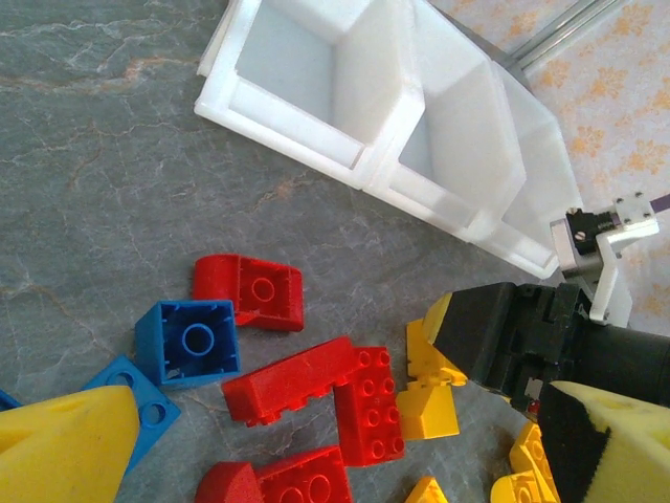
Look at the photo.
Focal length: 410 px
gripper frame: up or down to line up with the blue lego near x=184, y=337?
It's down in the gripper's frame.

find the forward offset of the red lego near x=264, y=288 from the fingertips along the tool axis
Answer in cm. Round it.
I'd say 12cm.

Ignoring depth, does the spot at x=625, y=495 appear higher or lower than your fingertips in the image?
The spot at x=625, y=495 is lower in the image.

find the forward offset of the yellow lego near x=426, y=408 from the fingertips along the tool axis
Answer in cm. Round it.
I'd say 11cm.

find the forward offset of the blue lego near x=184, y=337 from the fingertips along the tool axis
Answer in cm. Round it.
I'd say 7cm.

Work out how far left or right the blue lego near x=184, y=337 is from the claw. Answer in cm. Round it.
It comes to 6cm to the left.

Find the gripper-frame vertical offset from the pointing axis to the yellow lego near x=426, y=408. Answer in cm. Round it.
The gripper should go 12cm down.

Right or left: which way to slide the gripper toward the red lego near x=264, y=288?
Easy: left.

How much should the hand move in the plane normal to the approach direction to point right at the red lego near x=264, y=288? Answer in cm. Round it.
You'd move 4cm to the left and 4cm down.

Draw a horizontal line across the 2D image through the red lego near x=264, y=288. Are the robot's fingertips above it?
No.

